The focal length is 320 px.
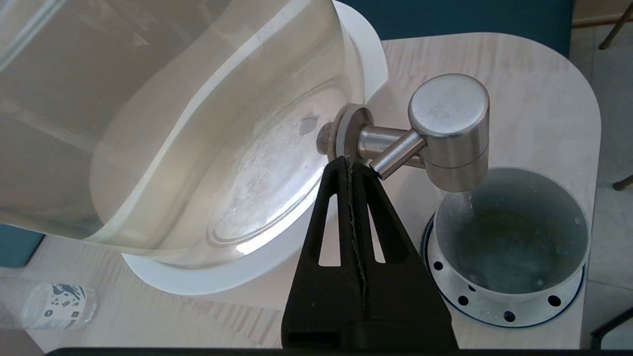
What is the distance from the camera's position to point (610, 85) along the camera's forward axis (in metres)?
0.98

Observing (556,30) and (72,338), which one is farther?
(556,30)

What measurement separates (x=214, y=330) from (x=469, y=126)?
0.43 meters

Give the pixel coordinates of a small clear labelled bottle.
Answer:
(54, 306)

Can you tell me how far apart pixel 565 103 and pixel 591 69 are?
0.95 metres

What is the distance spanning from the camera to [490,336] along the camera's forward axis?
0.949 feet

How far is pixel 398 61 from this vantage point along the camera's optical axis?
482 millimetres

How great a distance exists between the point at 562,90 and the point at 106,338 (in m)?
0.73

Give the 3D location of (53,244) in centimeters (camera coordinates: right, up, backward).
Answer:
(-59.3, -14.5, -71.6)

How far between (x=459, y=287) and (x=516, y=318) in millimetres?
45

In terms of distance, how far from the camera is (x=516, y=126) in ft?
1.17

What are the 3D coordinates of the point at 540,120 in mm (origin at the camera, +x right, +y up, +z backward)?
(241, 64, -346)

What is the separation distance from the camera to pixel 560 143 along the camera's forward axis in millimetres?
328

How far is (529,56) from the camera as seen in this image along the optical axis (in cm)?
38.4

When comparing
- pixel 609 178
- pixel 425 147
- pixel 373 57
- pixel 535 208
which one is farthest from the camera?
pixel 609 178

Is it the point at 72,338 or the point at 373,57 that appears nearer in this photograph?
the point at 373,57

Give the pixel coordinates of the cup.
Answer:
[514,237]

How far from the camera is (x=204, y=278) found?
0.496 feet

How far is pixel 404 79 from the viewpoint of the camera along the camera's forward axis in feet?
1.52

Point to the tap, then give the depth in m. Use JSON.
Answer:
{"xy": [448, 128], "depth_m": 0.108}
